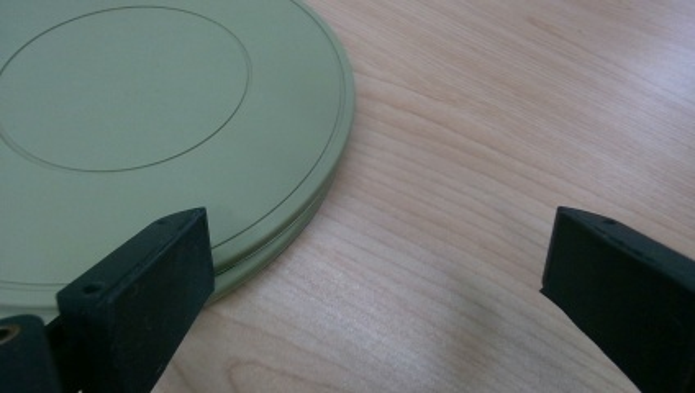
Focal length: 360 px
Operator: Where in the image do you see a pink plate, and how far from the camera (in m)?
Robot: I don't see a pink plate.
Operator: checking depth order, point x=684, y=185 or point x=345, y=338 nearer the camera? Tell me briefly.
Robot: Point x=345, y=338 is in front.
Operator: Estimate the distance between the camera and point x=656, y=328. Tell me briefly.
Robot: Point x=656, y=328 sits about 0.061 metres away.
